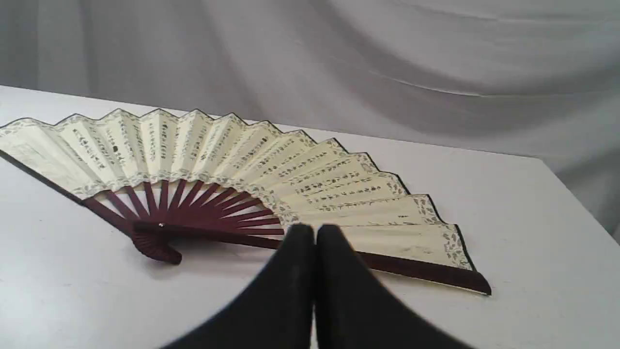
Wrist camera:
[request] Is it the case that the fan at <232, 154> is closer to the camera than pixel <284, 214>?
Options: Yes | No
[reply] No
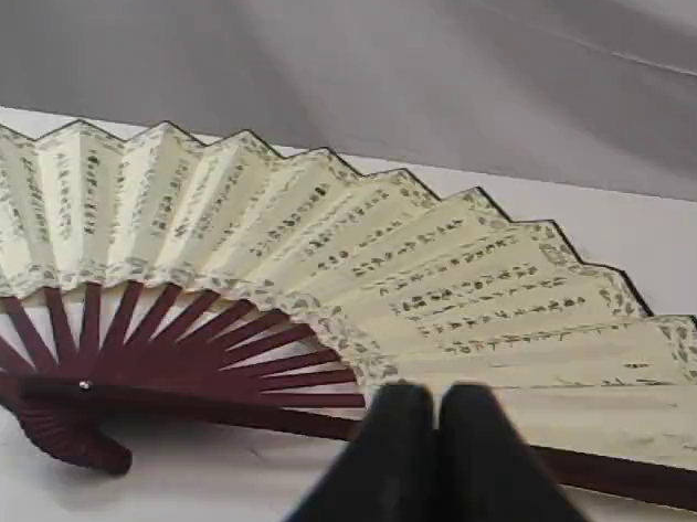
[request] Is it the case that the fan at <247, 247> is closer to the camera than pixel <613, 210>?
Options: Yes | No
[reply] Yes
